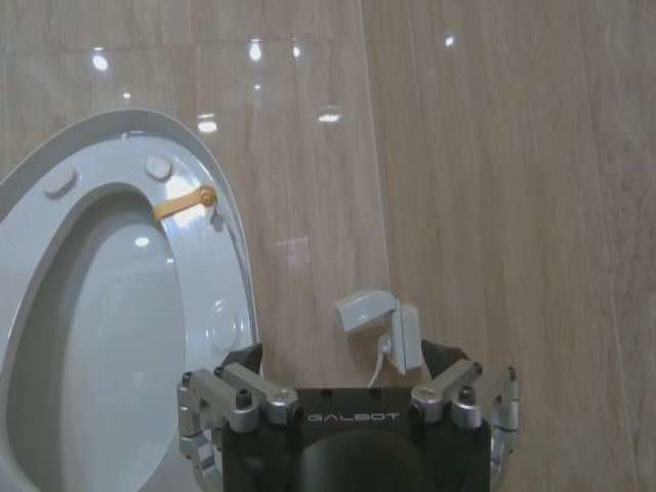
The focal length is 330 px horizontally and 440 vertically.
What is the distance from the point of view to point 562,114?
306 mm

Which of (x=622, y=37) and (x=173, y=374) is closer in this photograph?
(x=622, y=37)

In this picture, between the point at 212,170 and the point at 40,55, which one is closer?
the point at 212,170

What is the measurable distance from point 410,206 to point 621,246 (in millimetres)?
417

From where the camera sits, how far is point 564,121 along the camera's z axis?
0.304 meters

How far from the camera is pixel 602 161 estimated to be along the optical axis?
272mm

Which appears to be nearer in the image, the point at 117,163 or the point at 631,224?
the point at 631,224

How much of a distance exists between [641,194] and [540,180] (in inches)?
3.76

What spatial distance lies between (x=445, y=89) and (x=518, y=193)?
0.629ft

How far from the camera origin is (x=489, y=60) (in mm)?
400

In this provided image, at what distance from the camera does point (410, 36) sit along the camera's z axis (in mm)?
597

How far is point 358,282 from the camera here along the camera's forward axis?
83.1 cm

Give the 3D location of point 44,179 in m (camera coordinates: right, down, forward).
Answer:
(-0.405, -0.077, 0.468)

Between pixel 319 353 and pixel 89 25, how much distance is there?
0.771 m

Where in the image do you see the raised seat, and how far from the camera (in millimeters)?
(221, 317), 420 millimeters

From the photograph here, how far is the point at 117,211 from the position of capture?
1.623 ft

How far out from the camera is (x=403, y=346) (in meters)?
0.670

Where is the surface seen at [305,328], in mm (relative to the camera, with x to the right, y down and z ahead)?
(-61, 138, 811)
